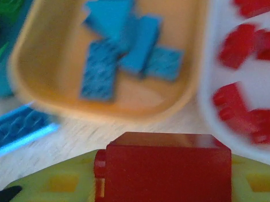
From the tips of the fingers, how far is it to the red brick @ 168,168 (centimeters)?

3.1 cm

